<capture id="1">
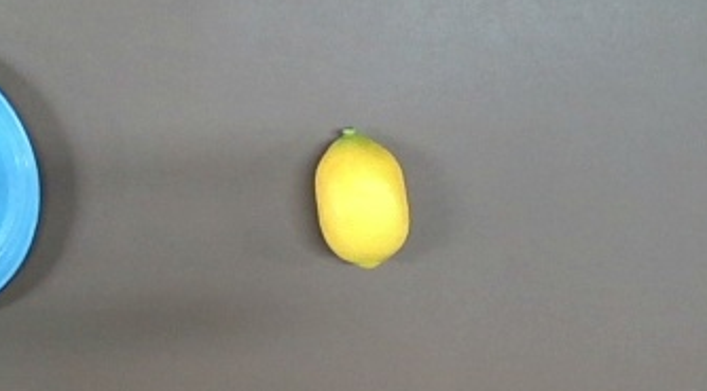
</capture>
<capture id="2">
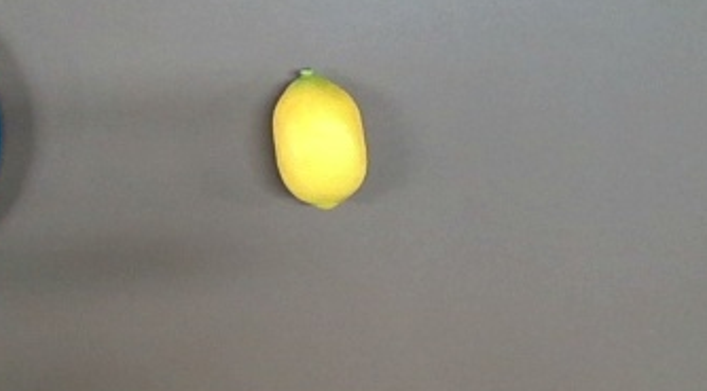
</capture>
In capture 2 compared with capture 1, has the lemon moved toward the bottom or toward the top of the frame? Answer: Toward the top
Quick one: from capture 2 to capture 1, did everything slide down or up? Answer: Down
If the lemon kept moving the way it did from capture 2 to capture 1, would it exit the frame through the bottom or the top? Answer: The bottom
